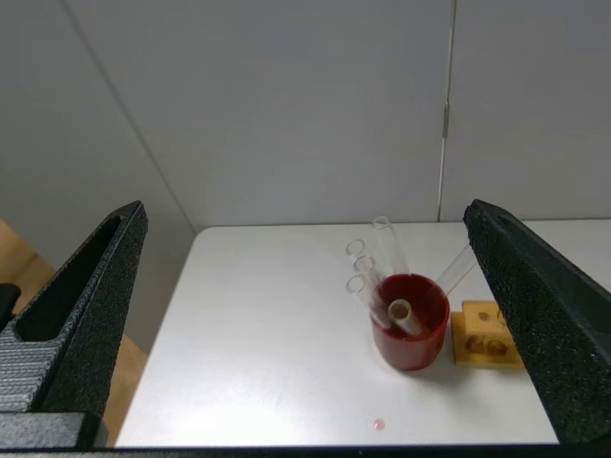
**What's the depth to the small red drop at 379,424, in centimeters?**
Its depth is about 45.1 cm.

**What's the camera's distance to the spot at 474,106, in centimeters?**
Depth: 46.9 cm.

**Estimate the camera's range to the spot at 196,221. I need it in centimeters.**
The depth is 70.0 cm.

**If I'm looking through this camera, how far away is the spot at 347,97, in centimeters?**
Roughly 47.9 cm from the viewpoint.

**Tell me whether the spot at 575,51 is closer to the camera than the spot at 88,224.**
yes

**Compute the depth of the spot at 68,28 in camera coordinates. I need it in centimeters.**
The depth is 45.4 cm.

